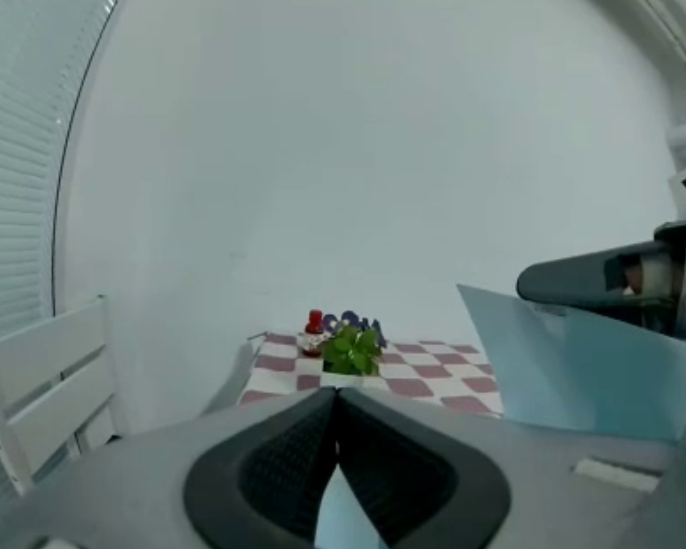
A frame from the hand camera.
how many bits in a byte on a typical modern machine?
8 bits
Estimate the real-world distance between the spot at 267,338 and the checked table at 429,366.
40.4 centimeters.
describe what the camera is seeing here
A gripper's view of a table against a white wall with a plant and a small red item on it, a white slatted chair on the left and a light-blue sheet on the right.
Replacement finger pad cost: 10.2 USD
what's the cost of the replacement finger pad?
The replacement finger pad costs 10.2 USD.
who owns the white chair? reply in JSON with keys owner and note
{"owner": null, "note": "can't tell from a photo"}
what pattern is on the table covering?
Checked
